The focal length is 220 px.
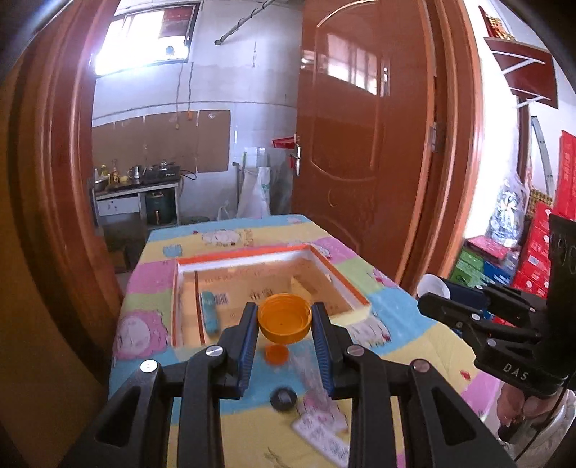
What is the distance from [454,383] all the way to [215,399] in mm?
341

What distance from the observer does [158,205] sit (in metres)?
1.63

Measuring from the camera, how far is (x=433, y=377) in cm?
5.6

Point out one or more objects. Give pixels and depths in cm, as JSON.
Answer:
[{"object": "orange cap", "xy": [285, 317], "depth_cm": 11.9}, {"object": "tray", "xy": [350, 292], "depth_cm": 37.9}]

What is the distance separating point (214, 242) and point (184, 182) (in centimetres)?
175.3

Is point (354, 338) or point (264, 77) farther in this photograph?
point (264, 77)

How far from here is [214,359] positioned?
0.240 feet

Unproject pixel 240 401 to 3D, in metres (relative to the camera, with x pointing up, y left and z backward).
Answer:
(-0.171, 0.052, -0.206)

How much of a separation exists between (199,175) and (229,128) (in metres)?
0.58

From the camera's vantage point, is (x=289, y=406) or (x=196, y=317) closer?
(x=289, y=406)

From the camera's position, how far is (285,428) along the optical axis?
18.0cm

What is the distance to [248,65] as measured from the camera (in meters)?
1.69

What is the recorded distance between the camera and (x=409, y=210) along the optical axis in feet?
2.09

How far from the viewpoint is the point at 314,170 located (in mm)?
1094

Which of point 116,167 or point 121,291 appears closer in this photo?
point 121,291

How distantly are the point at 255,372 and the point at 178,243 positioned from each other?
1.420 feet

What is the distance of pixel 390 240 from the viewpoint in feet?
2.42

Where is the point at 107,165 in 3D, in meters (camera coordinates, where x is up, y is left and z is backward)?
(0.868, 1.789, -1.548)
